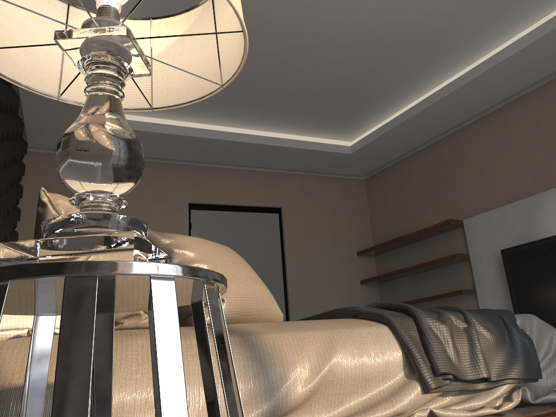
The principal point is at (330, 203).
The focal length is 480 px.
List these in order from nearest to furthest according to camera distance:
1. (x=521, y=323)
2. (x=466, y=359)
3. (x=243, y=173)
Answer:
(x=466, y=359) < (x=521, y=323) < (x=243, y=173)

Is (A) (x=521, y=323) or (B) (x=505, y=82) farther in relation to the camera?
(B) (x=505, y=82)

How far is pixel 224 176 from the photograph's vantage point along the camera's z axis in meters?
5.03

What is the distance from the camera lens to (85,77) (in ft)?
2.48

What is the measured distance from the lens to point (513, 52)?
11.8 ft

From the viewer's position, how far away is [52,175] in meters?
4.30

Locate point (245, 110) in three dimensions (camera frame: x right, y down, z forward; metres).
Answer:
(-0.77, -0.85, 4.34)

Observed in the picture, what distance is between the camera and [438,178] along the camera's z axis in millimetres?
4882

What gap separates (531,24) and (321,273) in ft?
10.1

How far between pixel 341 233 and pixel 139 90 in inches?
177

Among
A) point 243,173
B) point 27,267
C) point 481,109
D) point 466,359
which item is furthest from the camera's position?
point 243,173

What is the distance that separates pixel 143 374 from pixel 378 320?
2.47 ft

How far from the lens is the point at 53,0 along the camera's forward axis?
97 cm

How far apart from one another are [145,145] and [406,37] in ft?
8.27

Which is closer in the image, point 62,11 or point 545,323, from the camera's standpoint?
point 62,11

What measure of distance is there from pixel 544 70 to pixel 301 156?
94.5 inches

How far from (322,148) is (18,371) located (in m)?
4.05

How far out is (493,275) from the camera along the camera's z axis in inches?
166

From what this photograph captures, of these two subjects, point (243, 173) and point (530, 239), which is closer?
point (530, 239)

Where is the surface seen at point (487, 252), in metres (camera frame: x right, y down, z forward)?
(1.40, 0.44, 4.28)

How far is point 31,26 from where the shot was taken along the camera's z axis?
0.92 meters

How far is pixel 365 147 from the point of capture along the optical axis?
4945 mm

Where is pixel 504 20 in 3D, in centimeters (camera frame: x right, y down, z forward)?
(127, -134, 348)
